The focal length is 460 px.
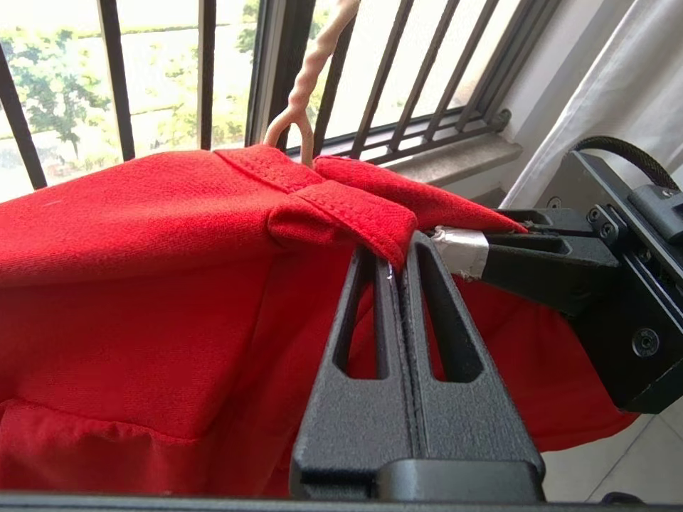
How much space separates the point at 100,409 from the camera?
146 millimetres

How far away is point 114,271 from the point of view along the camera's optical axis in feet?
0.408

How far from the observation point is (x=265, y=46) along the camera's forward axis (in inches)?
31.43

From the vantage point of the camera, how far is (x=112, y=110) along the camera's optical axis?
706mm

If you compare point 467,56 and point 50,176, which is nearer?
point 50,176

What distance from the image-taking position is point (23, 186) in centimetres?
72.7

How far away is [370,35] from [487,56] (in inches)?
17.32

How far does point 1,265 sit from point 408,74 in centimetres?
107.3

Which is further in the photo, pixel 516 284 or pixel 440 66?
pixel 440 66

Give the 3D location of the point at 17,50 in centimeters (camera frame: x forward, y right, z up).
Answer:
(58.0, -39.9, 25.3)

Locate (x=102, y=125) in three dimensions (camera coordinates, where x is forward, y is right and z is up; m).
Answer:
(0.733, -0.374, 0.205)

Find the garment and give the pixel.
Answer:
(109, 284)

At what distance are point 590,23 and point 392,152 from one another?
597 millimetres

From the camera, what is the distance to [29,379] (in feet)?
0.456

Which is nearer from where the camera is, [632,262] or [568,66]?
[632,262]

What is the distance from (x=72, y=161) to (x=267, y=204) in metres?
0.756

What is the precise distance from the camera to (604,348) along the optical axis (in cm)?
16.1

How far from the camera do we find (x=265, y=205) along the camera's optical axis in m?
0.127
